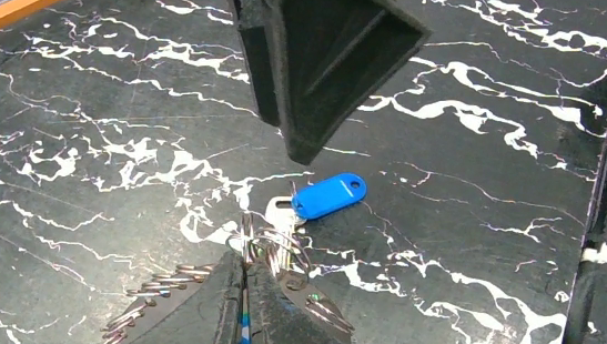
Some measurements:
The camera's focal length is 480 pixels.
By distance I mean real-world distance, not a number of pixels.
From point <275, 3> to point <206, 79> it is 0.21 meters.
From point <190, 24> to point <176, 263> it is 0.23 meters.
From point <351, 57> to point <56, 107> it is 0.26 meters.
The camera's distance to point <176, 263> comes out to 0.27 meters.
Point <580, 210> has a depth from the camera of 0.29 meters.
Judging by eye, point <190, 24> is 0.41 meters from the camera.
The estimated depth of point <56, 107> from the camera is 0.35 meters.
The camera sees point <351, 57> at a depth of 0.20 meters.
